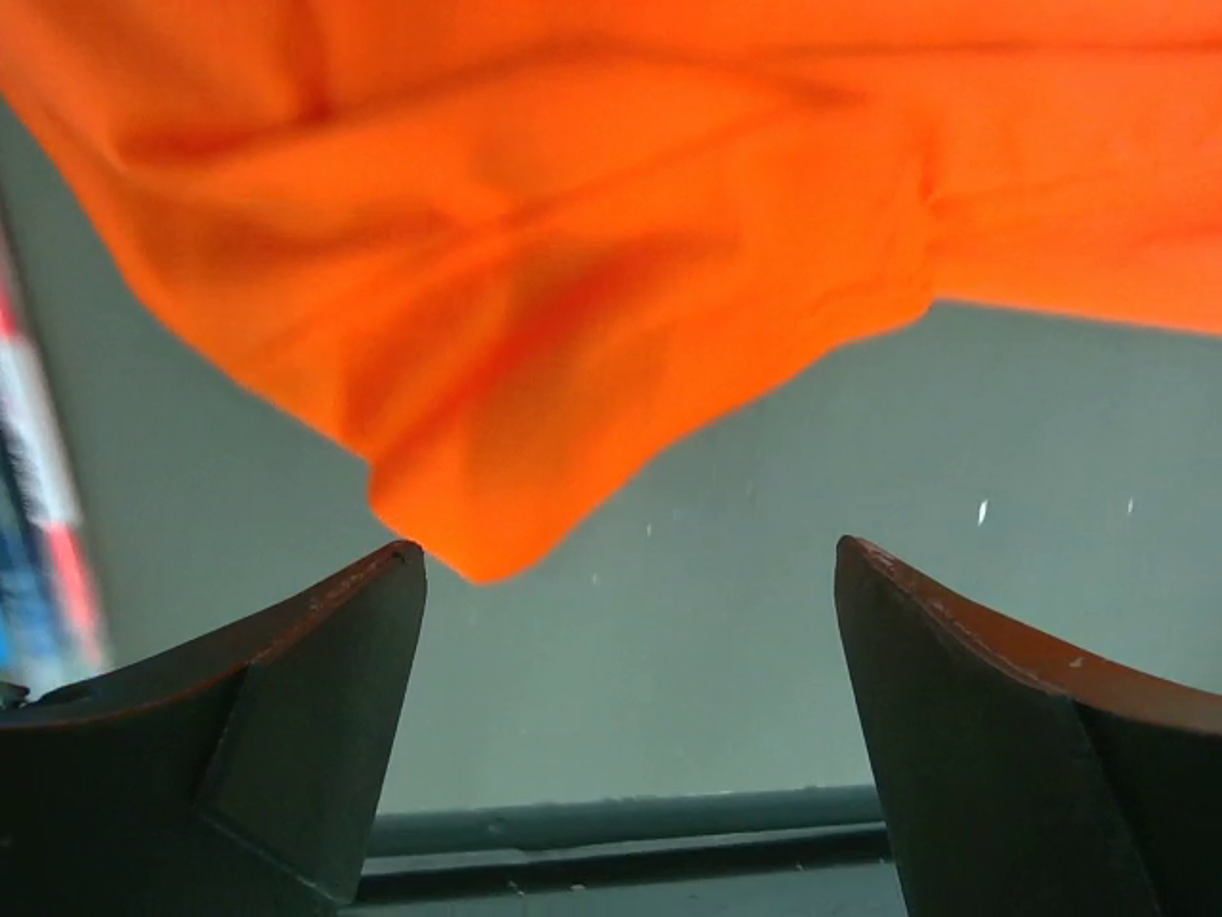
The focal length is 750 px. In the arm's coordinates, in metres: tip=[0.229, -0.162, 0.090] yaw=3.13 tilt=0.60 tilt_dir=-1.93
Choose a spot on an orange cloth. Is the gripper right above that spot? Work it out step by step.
Orange cloth: pixel (573, 287)
Going straight down, the gripper lands at: (576, 462)
Offset right in the image: about -0.001 m
Offset up in the image: about 0.048 m
Image right, in the arm's axes = (cos(yaw), sin(yaw)) = (cos(3.13), sin(3.13)) = (-1.000, 0.012)
Image up, in the arm's axes = (-sin(yaw), cos(yaw)) = (-0.012, -1.000)
Move = offset right * image right + offset up * image up = -0.001 * (-1.000, 0.012) + 0.048 * (-0.012, -1.000) = (0.000, -0.048) m
Target = tip + move = (0.229, -0.162) + (0.000, -0.048) = (0.229, -0.210) m
Distance to move = sqrt(0.000^2 + (-0.048)^2) = 0.048 m
Lined up (within 0.02 m)? 0.048 >= 0.02, so no
